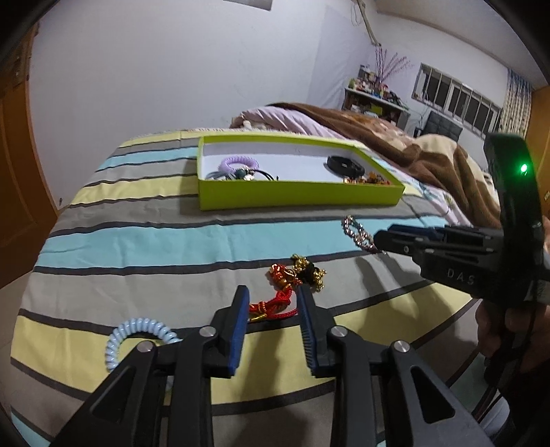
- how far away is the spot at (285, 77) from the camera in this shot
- 51.6 inches
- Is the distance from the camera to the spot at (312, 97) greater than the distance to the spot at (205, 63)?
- yep
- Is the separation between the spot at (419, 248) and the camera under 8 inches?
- yep
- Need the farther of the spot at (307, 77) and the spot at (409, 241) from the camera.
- the spot at (307, 77)
